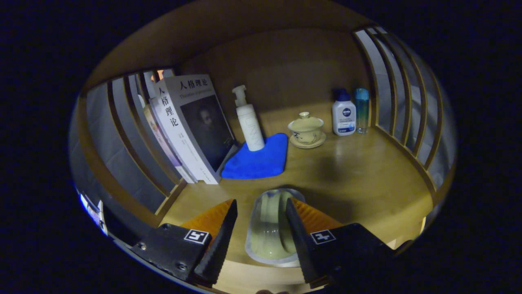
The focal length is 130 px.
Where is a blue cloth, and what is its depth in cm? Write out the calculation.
Pixel: (256, 164)
Edges: (222, 171), (286, 151)
Size in pixels = sqrt((286 - 222)**2 + (171 - 151)**2) = 67 px
Real size ~ 14.6 cm
Depth = focal length * real size / size in pixels = 130 * 14.6 / 67 = 28.3 cm
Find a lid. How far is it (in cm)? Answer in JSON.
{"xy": [307, 123], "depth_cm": 26.6}
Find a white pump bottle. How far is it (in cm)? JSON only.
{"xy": [251, 129], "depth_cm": 30.5}
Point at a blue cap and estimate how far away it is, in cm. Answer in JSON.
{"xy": [361, 92], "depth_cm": 21.6}
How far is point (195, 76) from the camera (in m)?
0.222
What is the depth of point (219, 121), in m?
0.314
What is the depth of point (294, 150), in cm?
30.5
